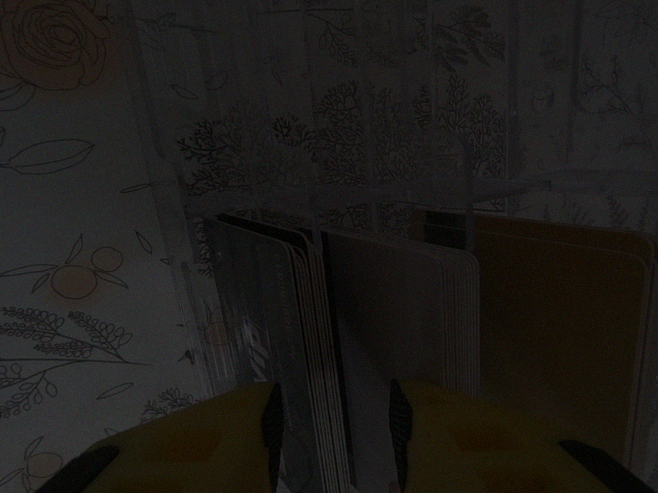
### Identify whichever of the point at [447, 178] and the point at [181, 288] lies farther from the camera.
the point at [447, 178]

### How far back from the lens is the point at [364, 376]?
10.1 centimetres

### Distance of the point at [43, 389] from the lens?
12.1 centimetres

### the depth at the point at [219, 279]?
13.5 centimetres

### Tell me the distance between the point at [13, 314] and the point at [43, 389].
2.5 centimetres

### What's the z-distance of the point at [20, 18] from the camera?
10.1 centimetres

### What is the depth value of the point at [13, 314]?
11.4 centimetres

